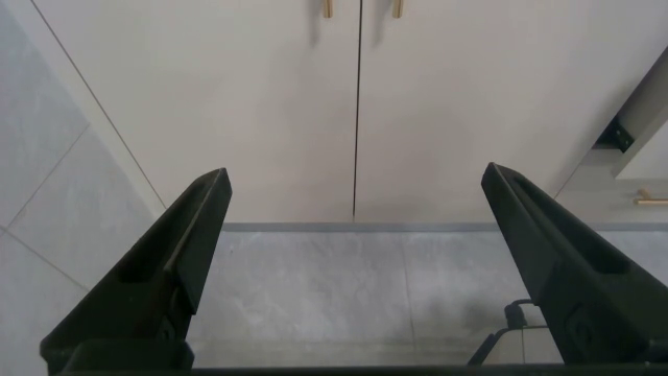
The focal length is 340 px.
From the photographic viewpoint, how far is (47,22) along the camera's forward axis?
40.1cm

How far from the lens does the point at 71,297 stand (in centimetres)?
50.8

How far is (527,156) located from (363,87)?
0.326m

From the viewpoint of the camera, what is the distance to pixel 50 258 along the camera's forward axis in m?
0.472

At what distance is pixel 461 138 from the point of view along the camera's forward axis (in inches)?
21.91

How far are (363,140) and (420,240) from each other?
1.194ft

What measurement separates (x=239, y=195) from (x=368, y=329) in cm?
36.9

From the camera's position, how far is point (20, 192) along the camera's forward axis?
42.7 cm

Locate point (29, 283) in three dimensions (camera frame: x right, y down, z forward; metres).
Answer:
(-0.398, 0.120, 0.444)

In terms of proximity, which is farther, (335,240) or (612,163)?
(335,240)

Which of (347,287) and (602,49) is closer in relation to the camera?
(602,49)

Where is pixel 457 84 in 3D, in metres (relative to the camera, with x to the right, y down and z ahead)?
(0.177, -0.153, 0.479)

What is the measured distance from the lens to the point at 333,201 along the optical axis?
0.673 metres

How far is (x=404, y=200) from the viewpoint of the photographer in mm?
675

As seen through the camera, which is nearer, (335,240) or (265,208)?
(265,208)

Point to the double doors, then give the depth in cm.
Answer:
[358,115], 51.8 cm

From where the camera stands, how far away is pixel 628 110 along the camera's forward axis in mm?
521

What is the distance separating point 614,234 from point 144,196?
1083mm
